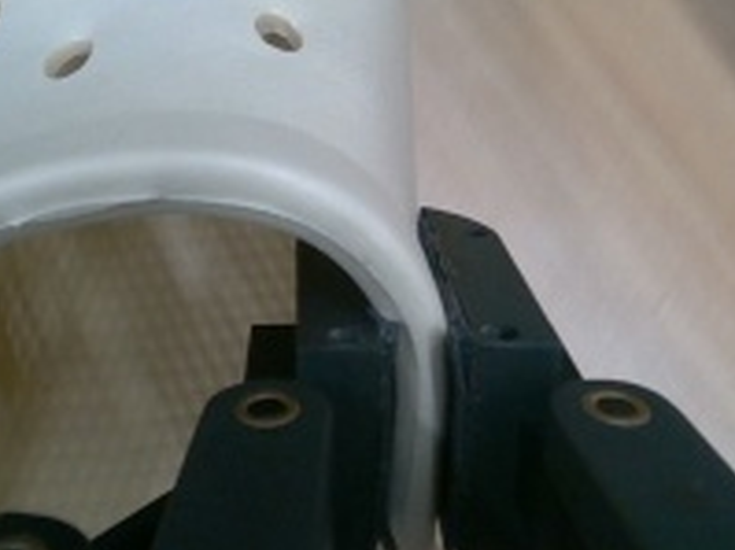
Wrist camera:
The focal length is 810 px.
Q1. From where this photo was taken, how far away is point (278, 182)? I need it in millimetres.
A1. I'd estimate 76 millimetres.

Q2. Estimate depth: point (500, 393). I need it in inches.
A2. Somewhere near 3.1 inches.

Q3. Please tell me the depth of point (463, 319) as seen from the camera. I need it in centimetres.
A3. I'd estimate 8.3 centimetres.

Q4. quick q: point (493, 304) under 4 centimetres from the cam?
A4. no

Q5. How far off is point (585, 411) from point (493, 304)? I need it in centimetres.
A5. 1.6 centimetres or so.

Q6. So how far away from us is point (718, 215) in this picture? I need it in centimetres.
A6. The depth is 20.7 centimetres.

